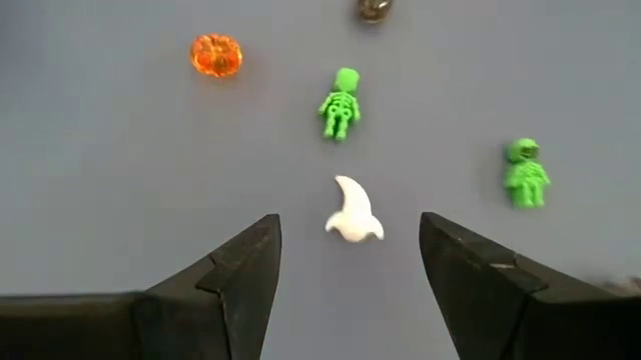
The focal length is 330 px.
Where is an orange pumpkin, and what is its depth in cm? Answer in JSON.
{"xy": [217, 55], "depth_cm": 14.9}
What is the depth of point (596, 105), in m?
0.184
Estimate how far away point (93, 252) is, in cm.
14.4
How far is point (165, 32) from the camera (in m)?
0.160
